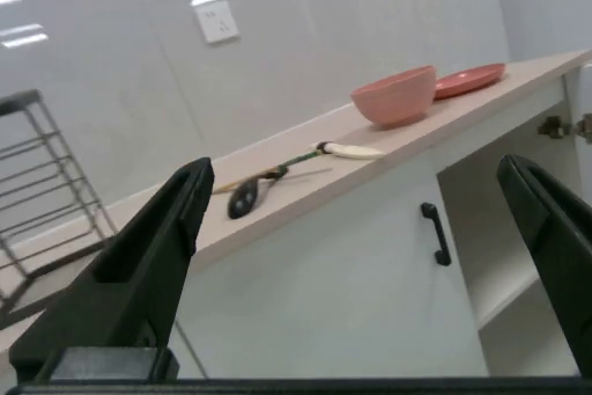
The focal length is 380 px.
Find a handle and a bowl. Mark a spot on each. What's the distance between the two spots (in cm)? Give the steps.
Handle: pixel (429, 211), depth ≈ 56.4 cm
Bowl: pixel (393, 101), depth ≈ 60.5 cm
Gap in the image plane ≈ 17.8 cm
Depth gap = 60.5 - 56.4 = 4.1 cm
Distance = sqrt(gap in the image plane^2 + depth gap^2) = sqrt(17.8^2 + 4.1^2) = 18.3 cm
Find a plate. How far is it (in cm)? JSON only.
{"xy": [490, 71], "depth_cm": 77.0}
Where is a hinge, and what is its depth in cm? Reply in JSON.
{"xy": [557, 129], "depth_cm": 77.1}
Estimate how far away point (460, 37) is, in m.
1.390
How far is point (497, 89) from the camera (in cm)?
65.9
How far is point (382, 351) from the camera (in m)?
0.566
